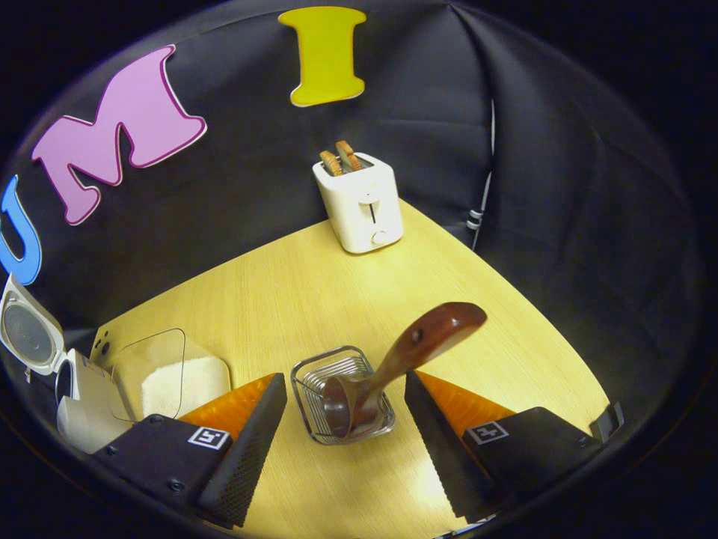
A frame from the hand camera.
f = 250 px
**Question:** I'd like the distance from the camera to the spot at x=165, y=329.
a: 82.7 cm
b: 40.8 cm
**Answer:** b

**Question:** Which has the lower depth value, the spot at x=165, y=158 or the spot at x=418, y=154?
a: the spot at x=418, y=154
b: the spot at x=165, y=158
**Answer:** b

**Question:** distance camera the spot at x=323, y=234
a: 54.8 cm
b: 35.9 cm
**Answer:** a

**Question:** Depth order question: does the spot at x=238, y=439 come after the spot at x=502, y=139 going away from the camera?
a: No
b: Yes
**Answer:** a

